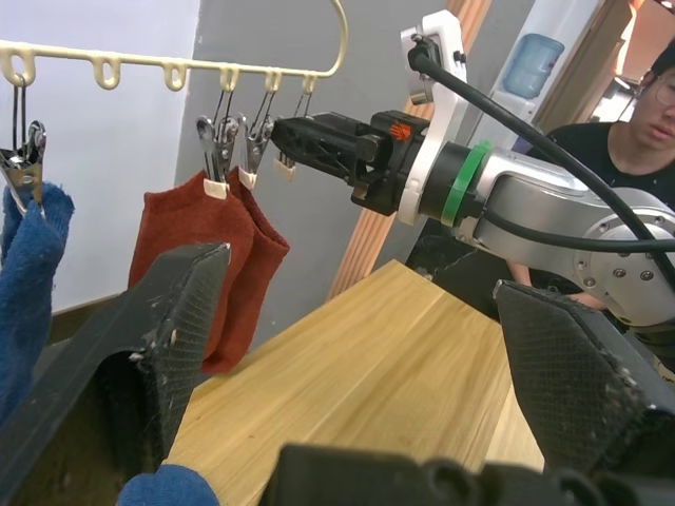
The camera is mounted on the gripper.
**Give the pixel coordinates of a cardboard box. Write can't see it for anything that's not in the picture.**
can't see it

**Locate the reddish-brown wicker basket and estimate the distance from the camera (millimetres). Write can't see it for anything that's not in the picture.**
can't see it

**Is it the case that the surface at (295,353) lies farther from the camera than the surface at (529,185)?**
yes

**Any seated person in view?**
yes

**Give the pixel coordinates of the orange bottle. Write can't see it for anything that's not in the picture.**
can't see it

